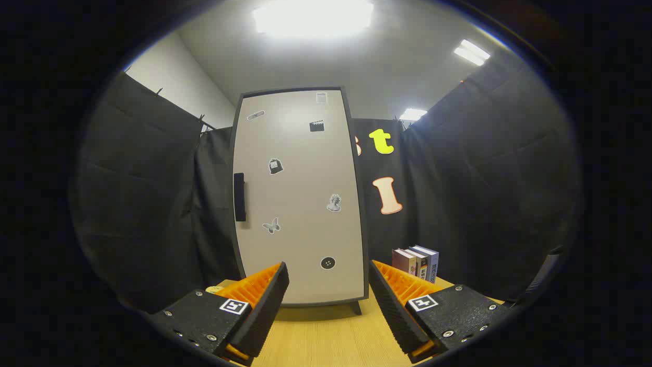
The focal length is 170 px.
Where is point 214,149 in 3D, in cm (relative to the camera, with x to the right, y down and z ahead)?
(-86.3, -31.2, 111.1)

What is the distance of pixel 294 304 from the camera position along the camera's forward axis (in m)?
0.369

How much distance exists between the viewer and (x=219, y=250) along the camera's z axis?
0.915 m

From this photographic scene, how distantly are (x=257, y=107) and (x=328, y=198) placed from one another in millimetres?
413

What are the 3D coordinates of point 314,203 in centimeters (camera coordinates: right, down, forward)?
(-3.1, 5.9, 43.9)

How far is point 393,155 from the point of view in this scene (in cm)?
120.0

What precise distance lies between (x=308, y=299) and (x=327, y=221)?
274 mm

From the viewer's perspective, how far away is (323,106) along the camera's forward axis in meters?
0.496

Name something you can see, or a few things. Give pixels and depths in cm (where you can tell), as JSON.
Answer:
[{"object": "tall cabinet", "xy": [299, 195], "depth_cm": 44.1}, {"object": "wooden table", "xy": [330, 337]}, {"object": "dark vertical handle", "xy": [240, 196], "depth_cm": 41.2}]

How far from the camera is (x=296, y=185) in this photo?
1.461 ft

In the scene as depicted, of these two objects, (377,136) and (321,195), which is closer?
(321,195)

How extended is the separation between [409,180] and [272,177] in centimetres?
101.8

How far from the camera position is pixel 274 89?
0.507 m

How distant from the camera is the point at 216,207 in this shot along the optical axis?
98.3 cm

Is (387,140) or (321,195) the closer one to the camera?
(321,195)

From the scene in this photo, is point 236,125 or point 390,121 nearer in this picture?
point 236,125

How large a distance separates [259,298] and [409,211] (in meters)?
1.207

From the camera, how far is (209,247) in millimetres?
907
